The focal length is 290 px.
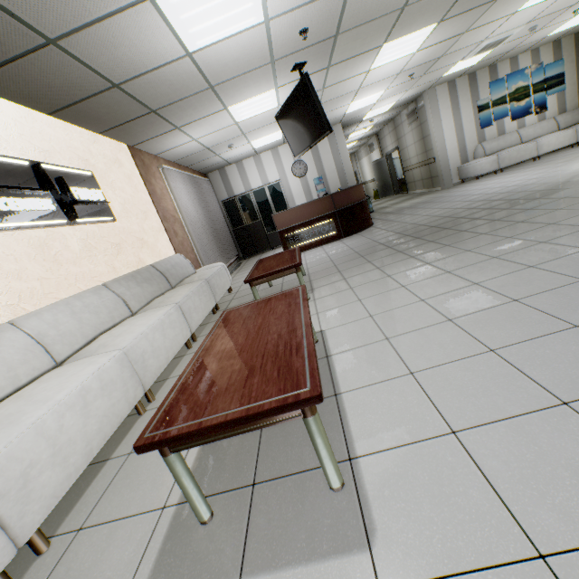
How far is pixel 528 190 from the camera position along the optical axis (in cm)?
565

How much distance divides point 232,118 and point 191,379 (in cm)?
608

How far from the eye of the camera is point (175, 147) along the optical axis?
655cm

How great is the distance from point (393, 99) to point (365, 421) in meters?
10.8

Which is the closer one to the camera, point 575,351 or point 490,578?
point 490,578

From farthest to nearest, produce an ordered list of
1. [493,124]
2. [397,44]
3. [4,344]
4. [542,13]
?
[493,124]
[542,13]
[397,44]
[4,344]

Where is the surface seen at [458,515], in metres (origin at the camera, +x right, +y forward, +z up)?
(0.61, 1.04, -0.81)

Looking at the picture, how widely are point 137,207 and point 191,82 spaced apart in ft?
7.29

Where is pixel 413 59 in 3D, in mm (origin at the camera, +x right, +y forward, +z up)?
(2728, 6348, 5048)

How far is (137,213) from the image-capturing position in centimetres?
509

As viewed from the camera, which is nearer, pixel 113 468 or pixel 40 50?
pixel 113 468

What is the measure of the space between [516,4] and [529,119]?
5886 mm

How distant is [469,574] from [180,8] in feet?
14.3

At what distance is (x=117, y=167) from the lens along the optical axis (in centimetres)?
491

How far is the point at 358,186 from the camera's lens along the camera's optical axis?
7.66 m

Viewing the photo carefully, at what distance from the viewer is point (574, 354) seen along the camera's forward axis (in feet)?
5.07

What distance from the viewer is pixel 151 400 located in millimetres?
2633

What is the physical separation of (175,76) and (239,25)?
1099mm

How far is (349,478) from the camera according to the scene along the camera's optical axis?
131cm

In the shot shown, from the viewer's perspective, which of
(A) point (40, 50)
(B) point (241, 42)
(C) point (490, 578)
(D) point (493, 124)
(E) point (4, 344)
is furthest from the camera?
(D) point (493, 124)

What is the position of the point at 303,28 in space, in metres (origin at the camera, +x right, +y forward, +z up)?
(0.18, 3.80, 3.42)

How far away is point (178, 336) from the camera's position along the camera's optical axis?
131 inches

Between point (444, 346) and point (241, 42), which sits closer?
point (444, 346)
